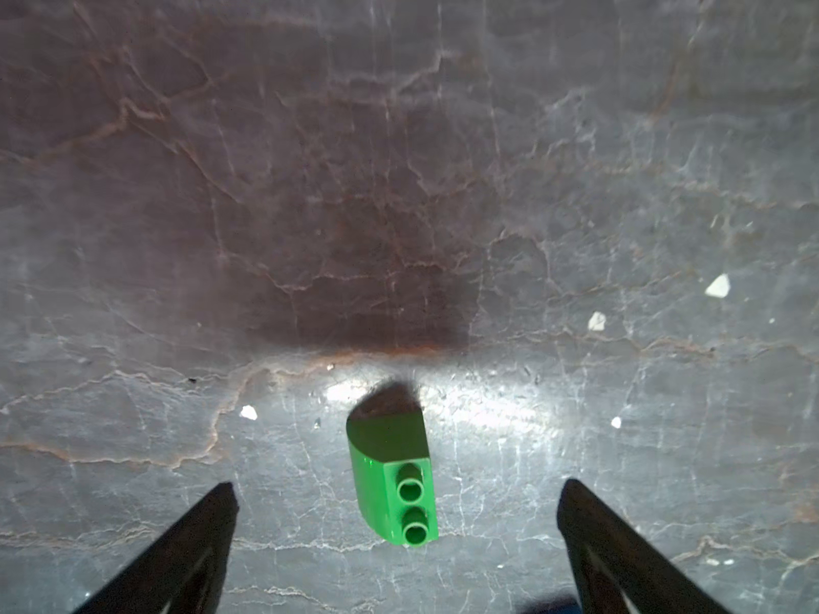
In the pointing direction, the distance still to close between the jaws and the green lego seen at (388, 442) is 0.03 m.
